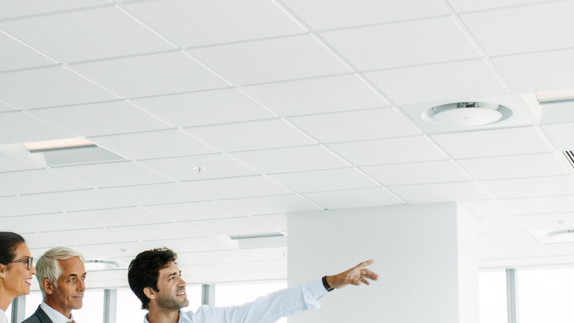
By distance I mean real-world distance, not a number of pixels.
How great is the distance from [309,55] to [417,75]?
25.0 inches

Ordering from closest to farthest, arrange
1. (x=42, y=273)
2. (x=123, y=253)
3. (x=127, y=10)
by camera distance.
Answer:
(x=42, y=273) → (x=127, y=10) → (x=123, y=253)

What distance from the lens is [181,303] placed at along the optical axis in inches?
144

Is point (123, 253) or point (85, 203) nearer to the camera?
point (85, 203)

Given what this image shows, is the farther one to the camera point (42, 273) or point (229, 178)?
point (229, 178)

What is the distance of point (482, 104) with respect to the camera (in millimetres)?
6109

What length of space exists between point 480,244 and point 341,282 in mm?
6524

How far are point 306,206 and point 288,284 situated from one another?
757 mm

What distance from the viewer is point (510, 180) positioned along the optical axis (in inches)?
301

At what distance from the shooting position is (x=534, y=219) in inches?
349

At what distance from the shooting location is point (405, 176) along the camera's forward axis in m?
7.57

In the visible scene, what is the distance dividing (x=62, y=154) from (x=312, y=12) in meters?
3.10

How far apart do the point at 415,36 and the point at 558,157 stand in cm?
246

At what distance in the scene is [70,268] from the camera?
3.36 m

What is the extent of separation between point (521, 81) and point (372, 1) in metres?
1.33

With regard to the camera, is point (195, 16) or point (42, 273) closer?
point (42, 273)

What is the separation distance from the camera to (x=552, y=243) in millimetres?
9912

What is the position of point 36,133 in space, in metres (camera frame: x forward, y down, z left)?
(6.49, -0.17, 1.56)

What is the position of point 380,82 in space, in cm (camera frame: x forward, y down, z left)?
(563, -42, -50)

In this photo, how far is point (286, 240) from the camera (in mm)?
9461

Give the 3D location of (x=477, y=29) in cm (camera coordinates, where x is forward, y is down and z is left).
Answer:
(490, -61, -88)

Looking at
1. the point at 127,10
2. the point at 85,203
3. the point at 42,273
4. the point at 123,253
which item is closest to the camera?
the point at 42,273

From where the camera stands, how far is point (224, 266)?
36.9ft
